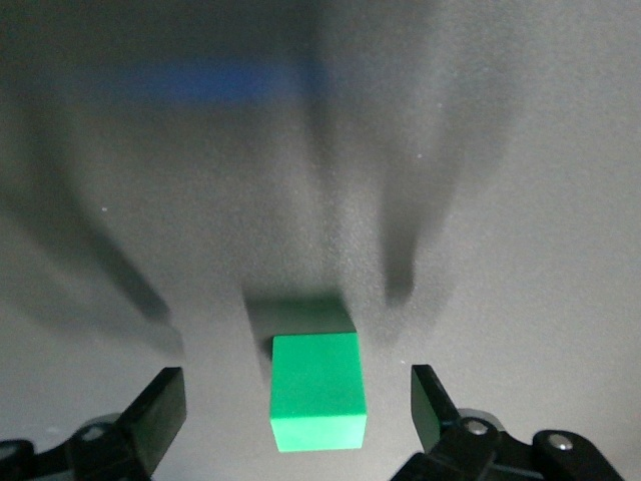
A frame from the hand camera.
### Is the breadth of the green cube smaller than 0.073 metres?
yes

### For this image, determine the depth of the green cube.
about 0.138 metres

